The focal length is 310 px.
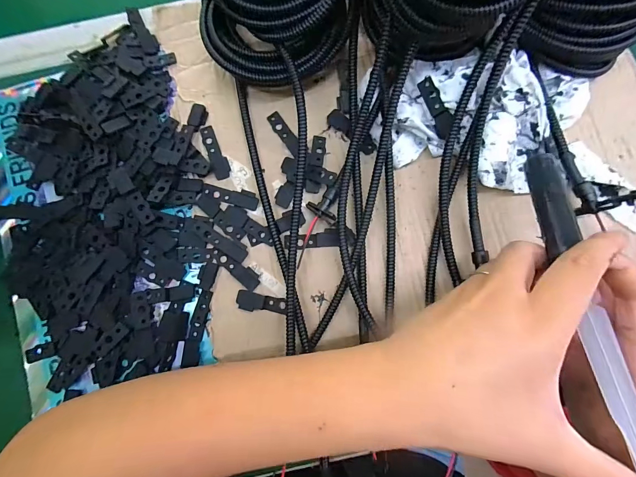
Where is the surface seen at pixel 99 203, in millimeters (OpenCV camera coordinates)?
(-190, -31, 266)

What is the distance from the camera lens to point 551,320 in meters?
0.151

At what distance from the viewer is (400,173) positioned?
0.277m

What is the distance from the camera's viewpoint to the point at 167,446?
0.553 feet

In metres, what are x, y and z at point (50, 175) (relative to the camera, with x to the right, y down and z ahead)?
(-0.247, -0.058, 0.284)

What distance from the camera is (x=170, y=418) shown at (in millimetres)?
177

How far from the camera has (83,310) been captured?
261 mm

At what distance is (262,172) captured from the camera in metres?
0.278

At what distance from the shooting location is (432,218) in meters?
0.272

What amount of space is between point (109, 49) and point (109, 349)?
0.277 m

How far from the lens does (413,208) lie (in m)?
0.274

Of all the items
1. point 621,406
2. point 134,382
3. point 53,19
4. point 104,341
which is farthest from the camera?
point 53,19

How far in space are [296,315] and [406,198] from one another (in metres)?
0.140

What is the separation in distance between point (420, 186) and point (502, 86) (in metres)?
0.098

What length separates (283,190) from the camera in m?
0.277

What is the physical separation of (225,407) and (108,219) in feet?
0.628

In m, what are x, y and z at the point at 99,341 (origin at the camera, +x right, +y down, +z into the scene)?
(-0.183, 0.086, 0.256)

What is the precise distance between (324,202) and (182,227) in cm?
12.7

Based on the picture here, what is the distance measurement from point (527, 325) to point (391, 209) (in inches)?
5.33

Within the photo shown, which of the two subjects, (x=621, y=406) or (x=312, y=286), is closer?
(x=621, y=406)

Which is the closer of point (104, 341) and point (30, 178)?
point (104, 341)

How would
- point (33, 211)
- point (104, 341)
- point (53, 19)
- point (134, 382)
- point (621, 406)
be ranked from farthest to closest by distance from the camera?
point (53, 19) → point (33, 211) → point (104, 341) → point (134, 382) → point (621, 406)

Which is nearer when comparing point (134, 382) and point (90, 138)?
point (134, 382)
